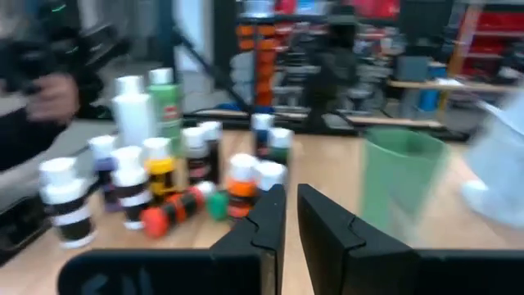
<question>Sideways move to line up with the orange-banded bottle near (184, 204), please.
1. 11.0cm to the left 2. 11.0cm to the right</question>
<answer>1</answer>
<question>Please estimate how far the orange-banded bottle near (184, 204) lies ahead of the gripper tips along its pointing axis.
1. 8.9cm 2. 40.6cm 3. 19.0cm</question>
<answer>3</answer>
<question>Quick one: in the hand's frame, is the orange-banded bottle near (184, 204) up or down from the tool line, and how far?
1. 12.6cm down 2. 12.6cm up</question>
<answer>1</answer>
